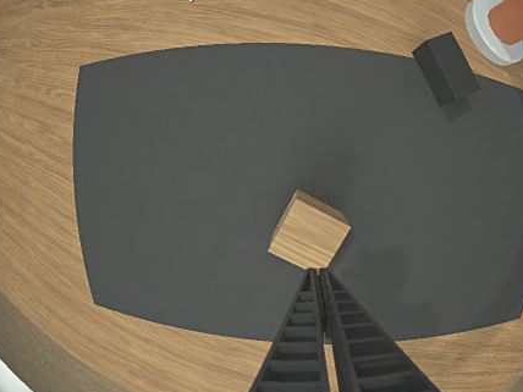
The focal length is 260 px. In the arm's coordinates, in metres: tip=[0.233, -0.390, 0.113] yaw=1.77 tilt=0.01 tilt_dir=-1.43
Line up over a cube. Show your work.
Cube: pixel (308, 232)
Spot straight below the gripper: (311, 234)
Error right in the image ≈ -0.003 m
Error up in the image ≈ 0.002 m
Image right, in the arm's axes = (cos(yaw), sin(yaw)) = (cos(1.77), sin(1.77)) = (-0.198, 0.980)
Image up, in the arm's axes = (-sin(yaw), cos(yaw)) = (-0.980, -0.198)
Move = error right * image right + error up * image up = -0.003 * (-0.198, 0.980) + 0.002 * (-0.980, -0.198) = (-0.001, -0.003) m
New position = tip + move = (0.233, -0.390) + (-0.001, -0.003) = (0.232, -0.393) m
Distance to move = sqrt((-0.001)^2 + (-0.003)^2) = 0.003 m
Lined up before the move (within 0.02 m)? 0.003 < 0.02, so yes
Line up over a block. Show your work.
Block: pixel (445, 68)
Spot straight below the gripper: (311, 234)
Error right in the image ≈ 0.123 m
Error up in the image ≈ 0.141 m
Image right, in the arm's axes = (cos(yaw), sin(yaw)) = (cos(1.77), sin(1.77)) = (-0.198, 0.980)
Image up, in the arm's axes = (-sin(yaw), cos(yaw)) = (-0.980, -0.198)
Move = error right * image right + error up * image up = 0.123 * (-0.198, 0.980) + 0.141 * (-0.980, -0.198) = (-0.163, 0.093) m
New position = tip + move = (0.233, -0.390) + (-0.163, 0.093) = (0.070, -0.297) m
Distance to move = sqrt((-0.163)^2 + 0.093^2) = 0.188 m
Lined up before the move (within 0.02 m)? 0.188 >= 0.02, so no
